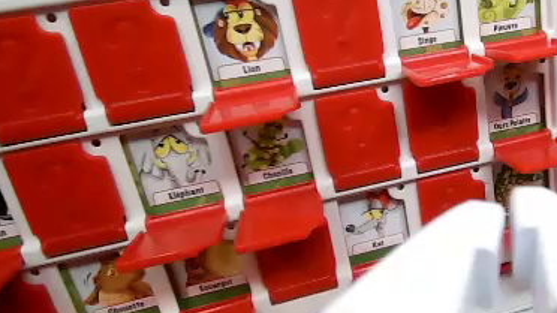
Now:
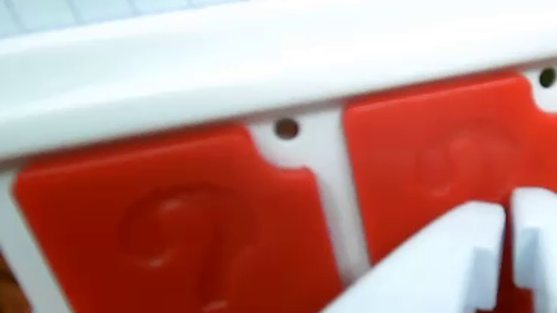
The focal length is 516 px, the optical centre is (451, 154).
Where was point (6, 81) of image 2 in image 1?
out of view
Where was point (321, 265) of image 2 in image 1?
[376, 28]
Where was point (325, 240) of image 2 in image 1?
[378, 18]
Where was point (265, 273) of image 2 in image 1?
[358, 27]
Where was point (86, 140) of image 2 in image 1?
out of view
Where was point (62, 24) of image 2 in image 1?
out of view
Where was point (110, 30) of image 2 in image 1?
out of view
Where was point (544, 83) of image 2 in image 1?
out of view
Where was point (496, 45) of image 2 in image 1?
out of view
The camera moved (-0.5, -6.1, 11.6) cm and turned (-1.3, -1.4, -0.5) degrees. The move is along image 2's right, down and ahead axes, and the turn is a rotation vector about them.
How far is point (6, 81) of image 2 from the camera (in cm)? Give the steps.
In image 1: out of view, so can't triangulate
Estimated depth ≈ 4.8 cm
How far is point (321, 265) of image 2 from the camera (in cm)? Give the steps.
In image 1: (376, 28)
Lens distortion: small
With the camera's turn undone = (376, 28) rotated by (1.3, 1.4, 0.5) degrees = (390, 15)
Shift in y = 15 - 265 = -250 px
Pixels from centre = 15 - 154 = -139 px
Depth = (focal length · move down - pixels from centre · move ahead) / shift = (516 · (-6.1) - (-139) · 11.6) / (-250) = (-3147.6 - (-1612.4)) / (-250) = -1535.2 / (-250) = 6.1 cm
